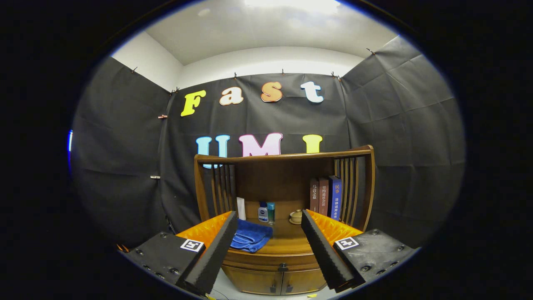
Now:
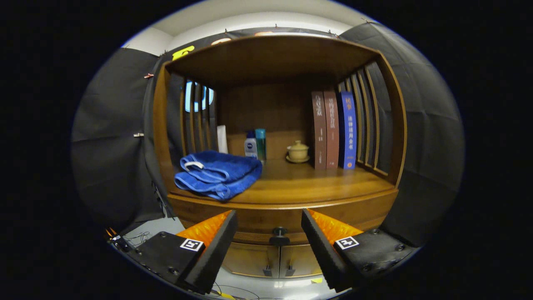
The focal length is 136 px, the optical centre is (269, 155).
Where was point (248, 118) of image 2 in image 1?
[262, 188]
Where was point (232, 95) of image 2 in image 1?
[248, 168]
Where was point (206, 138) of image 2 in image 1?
[231, 206]
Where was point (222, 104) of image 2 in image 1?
[240, 175]
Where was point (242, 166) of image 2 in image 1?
[260, 233]
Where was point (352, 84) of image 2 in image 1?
[344, 165]
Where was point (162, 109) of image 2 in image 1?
[204, 198]
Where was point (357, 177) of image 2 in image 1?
hidden
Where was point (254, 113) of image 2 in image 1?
[266, 185]
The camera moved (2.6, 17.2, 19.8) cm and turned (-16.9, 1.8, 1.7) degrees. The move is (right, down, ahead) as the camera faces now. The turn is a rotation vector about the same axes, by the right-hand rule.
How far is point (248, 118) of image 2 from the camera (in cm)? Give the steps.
Match in image 1: (262, 188)
Lens distortion: too large to triangulate
Depth ≈ 55.0 cm
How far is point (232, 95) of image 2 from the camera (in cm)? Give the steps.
Match in image 1: (248, 168)
Lens distortion: too large to triangulate
Depth ≈ 53.2 cm
